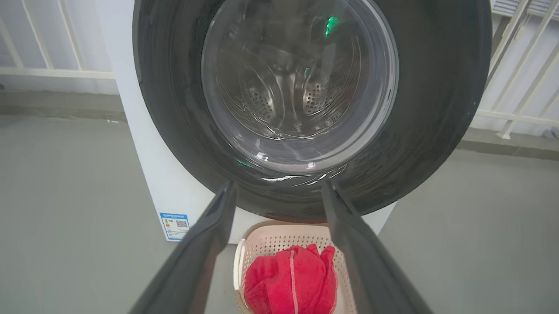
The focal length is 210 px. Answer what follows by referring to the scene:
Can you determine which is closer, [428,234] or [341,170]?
[341,170]

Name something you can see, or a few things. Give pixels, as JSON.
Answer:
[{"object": "glass", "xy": [297, 87]}]

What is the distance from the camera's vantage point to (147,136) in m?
0.410

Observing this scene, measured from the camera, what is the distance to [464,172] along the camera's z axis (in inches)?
40.47

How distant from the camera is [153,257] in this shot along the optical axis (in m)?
0.559

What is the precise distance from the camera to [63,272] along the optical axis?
496 mm

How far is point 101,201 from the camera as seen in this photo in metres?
0.695

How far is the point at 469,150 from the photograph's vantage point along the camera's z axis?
1.230m

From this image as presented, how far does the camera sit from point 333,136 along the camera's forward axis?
434 millimetres

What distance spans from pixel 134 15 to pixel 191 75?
105mm

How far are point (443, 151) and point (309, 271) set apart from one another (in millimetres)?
317

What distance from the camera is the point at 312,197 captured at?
434 millimetres

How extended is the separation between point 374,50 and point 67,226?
2.977 ft

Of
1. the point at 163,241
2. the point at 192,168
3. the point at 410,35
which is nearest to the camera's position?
the point at 410,35

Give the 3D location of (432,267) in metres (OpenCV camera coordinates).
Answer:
(0.436, 0.331, 0.598)

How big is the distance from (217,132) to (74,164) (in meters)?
0.835

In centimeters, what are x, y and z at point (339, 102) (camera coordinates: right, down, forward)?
(11.5, -9.4, 41.1)

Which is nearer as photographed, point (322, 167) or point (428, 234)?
point (322, 167)
